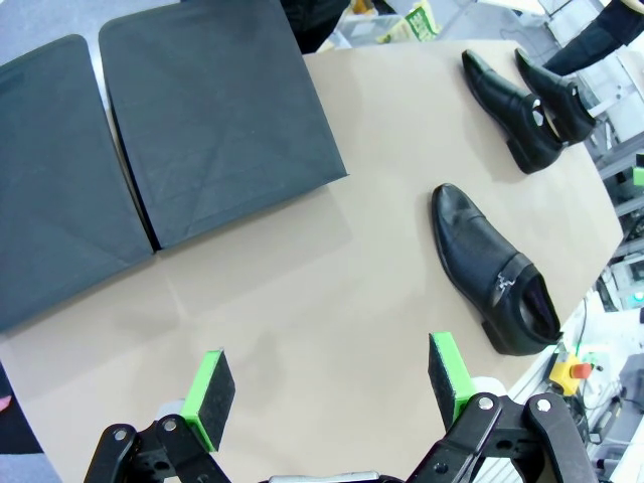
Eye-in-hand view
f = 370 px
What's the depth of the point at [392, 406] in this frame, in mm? 415 mm
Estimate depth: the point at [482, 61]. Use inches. 23.6 in
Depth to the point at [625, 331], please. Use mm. 630 mm
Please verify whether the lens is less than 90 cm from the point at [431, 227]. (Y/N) Y
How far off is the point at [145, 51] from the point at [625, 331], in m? 1.026 m
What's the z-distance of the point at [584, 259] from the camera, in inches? 24.8 in
